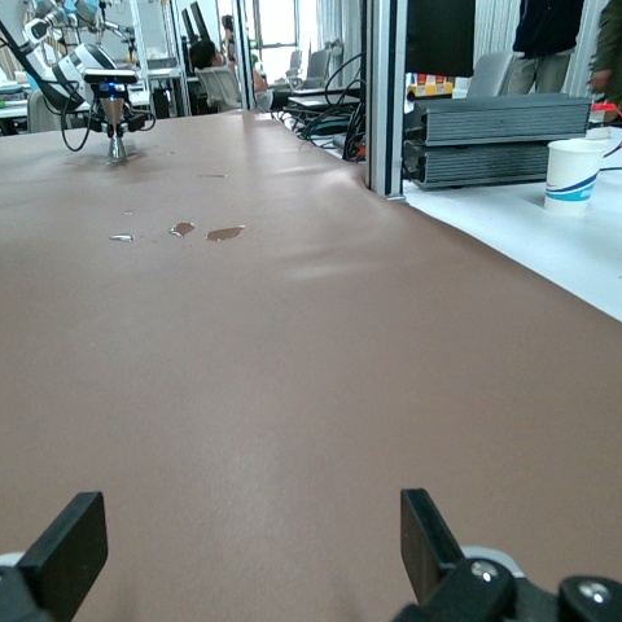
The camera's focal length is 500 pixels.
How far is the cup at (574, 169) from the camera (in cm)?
64.0
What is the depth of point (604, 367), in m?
0.351
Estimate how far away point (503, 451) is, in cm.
28.9
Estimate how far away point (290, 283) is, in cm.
50.3
